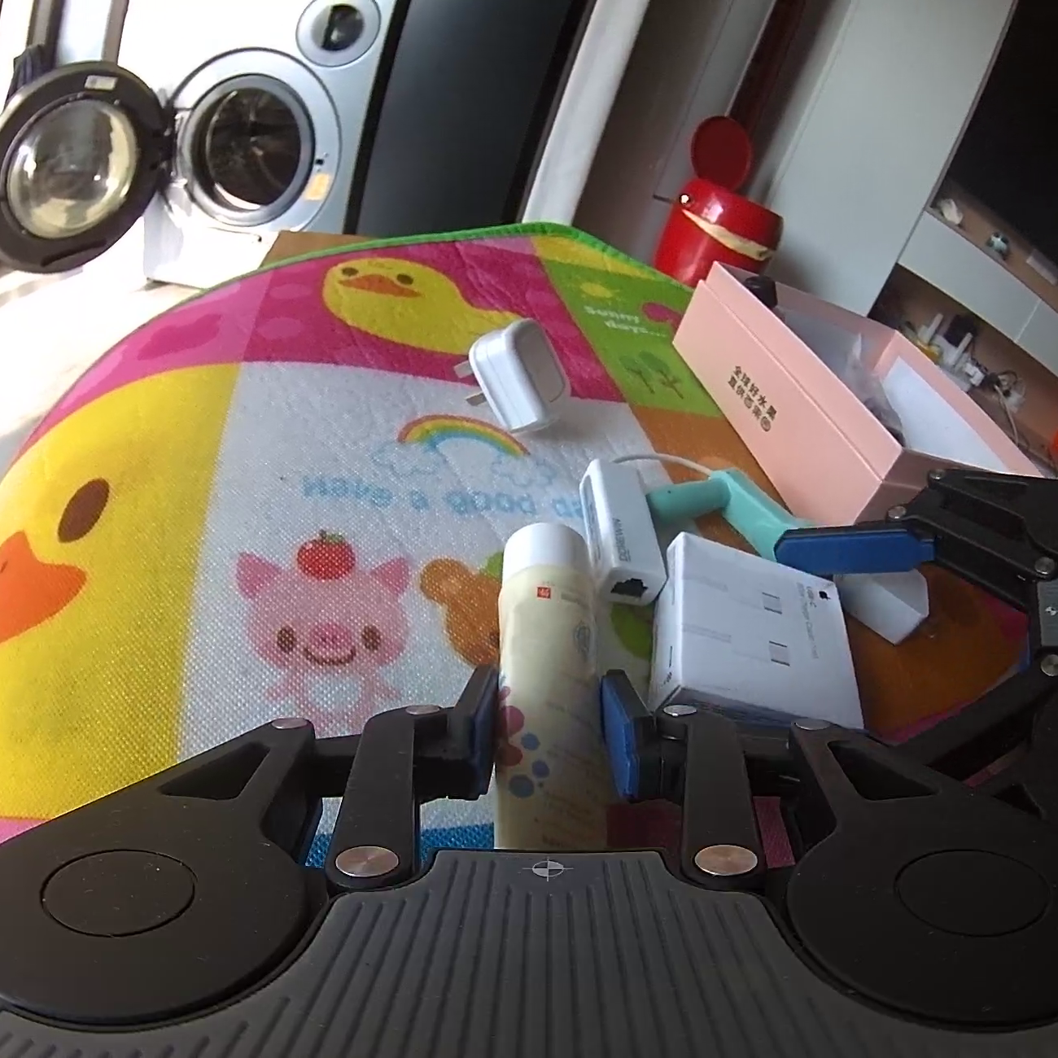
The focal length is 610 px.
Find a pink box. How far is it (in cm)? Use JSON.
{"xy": [835, 465], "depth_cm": 26.2}
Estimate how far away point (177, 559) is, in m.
0.165
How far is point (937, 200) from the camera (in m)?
1.354
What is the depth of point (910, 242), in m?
1.432
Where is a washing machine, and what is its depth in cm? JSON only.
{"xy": [233, 123], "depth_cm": 107.0}
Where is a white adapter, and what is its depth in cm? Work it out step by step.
Pixel: (518, 373)
Edges: (490, 331), (536, 428)
Apparent size = sqrt((536 - 490)^2 + (428 - 331)^2) = 107 px
Real size ≈ 4.5 cm
Depth = focal length * real size / apparent size = 610 * 4.5 / 107 = 25.7 cm
